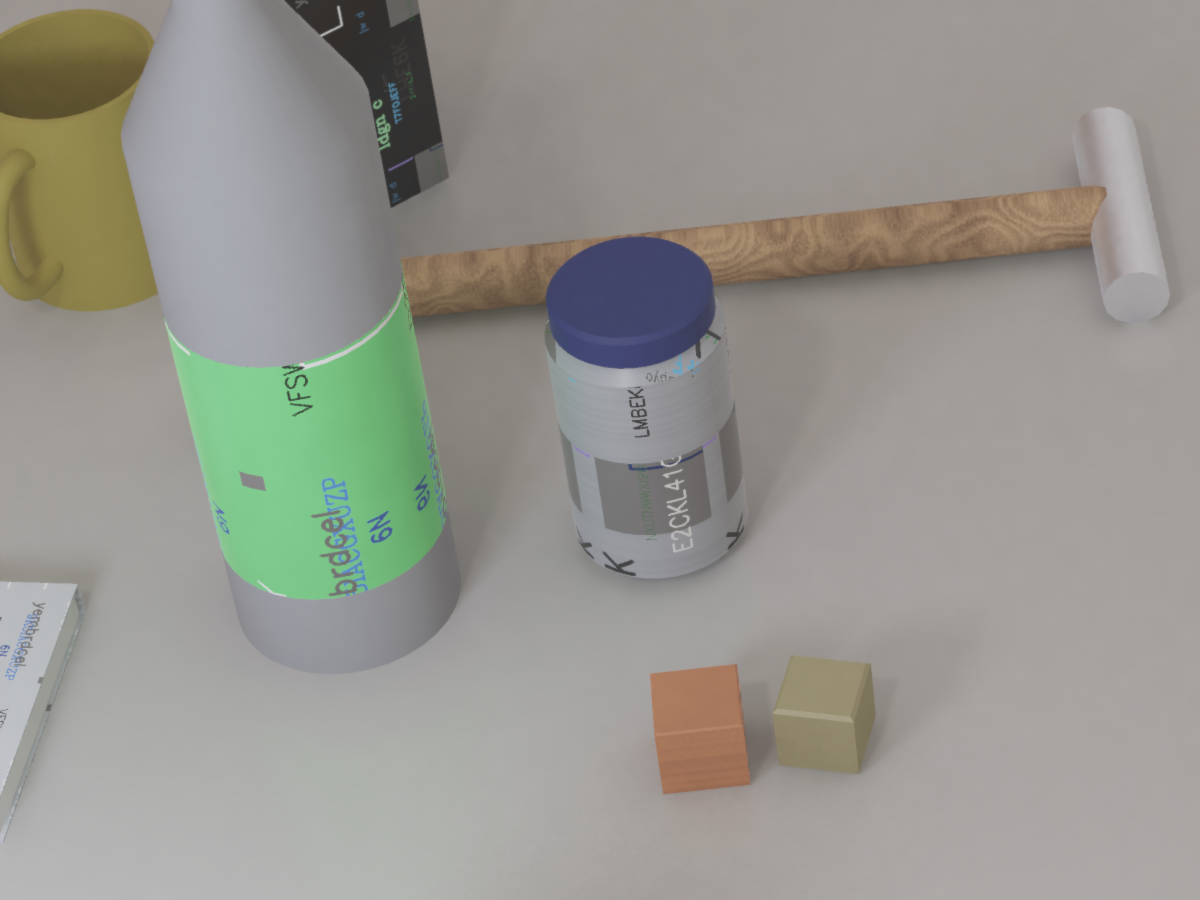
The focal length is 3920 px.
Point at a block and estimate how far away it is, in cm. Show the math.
Position in the image: (824, 714)
Edges: (818, 769), (830, 659)
Span in the image = √((830 - 818)² + (769 - 659)²) = 111 px
Actual span ≈ 4.0 cm
Distance = focal length × actual span / span in the image = 3920 × 4.0 / 111 = 141.3 cm
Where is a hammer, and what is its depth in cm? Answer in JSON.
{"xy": [873, 238], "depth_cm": 161.6}
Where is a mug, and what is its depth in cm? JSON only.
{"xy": [71, 161], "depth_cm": 161.9}
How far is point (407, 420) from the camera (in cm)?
143.7
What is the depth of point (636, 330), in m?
1.430
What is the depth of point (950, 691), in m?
1.449
